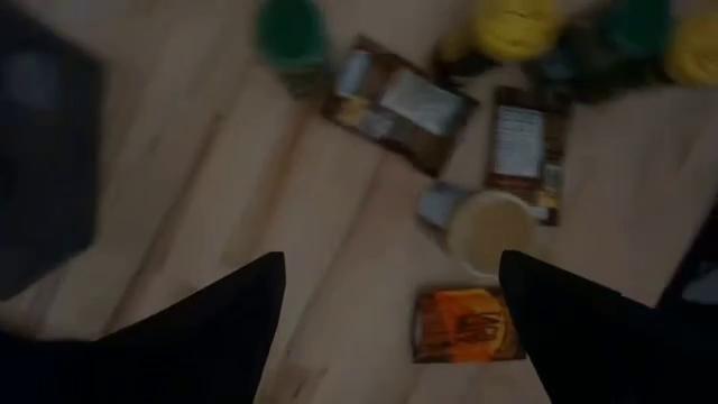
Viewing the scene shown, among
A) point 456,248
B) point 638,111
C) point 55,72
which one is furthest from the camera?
point 638,111

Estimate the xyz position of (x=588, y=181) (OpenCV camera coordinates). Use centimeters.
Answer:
(22.4, -2.4, 35.6)

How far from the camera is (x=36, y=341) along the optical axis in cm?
31.5

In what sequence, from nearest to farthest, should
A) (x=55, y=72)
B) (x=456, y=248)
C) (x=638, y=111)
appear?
(x=456, y=248) → (x=55, y=72) → (x=638, y=111)

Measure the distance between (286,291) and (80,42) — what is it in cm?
27.1

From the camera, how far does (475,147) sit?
0.339 metres

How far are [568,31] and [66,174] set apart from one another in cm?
41.8

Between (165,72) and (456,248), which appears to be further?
(165,72)

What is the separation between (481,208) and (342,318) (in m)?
0.186

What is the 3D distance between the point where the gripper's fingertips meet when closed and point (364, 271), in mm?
241

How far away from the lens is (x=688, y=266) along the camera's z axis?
0.382 m

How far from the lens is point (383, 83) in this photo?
310 mm

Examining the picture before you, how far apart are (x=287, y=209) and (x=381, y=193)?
0.087m

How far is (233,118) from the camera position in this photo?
1.028 feet

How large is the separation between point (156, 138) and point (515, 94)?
1.056ft

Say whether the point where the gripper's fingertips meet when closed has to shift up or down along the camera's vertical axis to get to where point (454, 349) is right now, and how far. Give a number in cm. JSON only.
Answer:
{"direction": "down", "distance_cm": 12.0}

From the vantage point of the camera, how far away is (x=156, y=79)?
0.302m

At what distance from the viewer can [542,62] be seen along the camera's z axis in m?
0.303

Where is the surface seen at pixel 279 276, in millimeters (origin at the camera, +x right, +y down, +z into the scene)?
(-23, 20, 100)

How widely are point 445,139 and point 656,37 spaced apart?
157mm

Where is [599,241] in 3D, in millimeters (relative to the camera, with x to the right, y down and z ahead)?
(243, 37, 367)

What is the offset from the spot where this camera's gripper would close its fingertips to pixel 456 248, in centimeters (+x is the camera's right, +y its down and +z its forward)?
(5.1, 0.9, 12.7)

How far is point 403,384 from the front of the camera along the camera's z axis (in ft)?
1.213

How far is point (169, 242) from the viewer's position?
0.323m

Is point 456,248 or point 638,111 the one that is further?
point 638,111

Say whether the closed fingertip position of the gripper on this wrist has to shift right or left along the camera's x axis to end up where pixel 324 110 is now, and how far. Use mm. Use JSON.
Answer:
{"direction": "left", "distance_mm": 42}

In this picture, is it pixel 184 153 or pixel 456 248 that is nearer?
pixel 456 248
